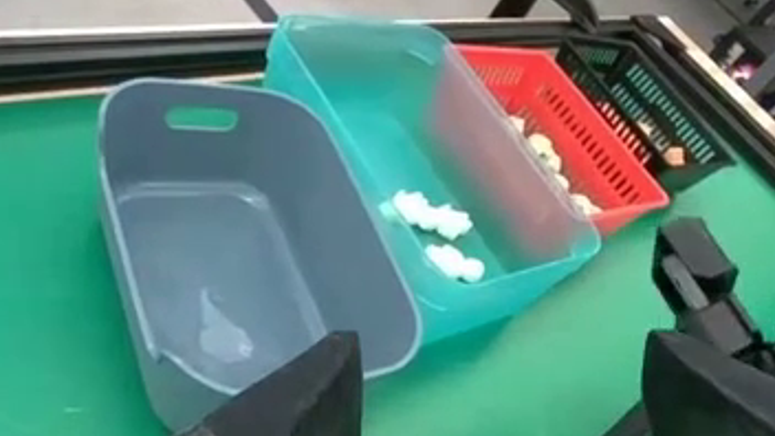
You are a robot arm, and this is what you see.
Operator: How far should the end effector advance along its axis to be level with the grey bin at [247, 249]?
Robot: 9.0 in
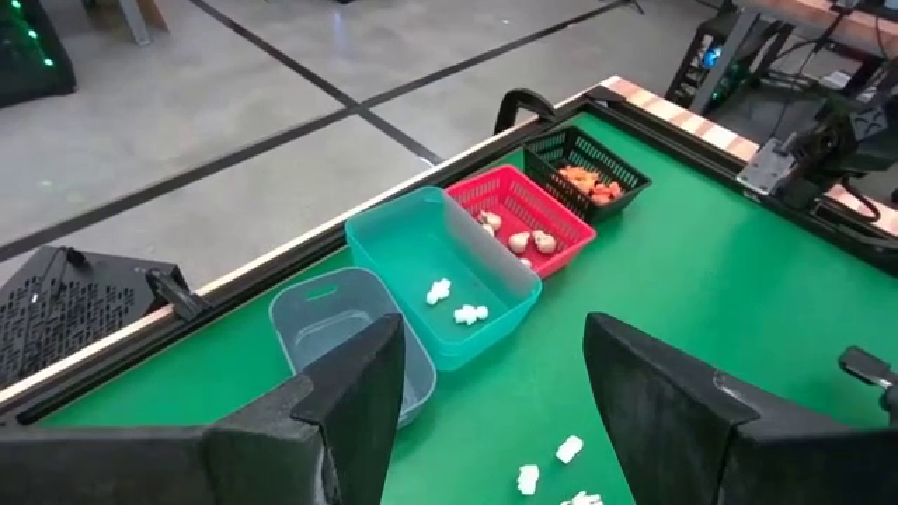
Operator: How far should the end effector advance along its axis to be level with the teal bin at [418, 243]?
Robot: 16.7 in
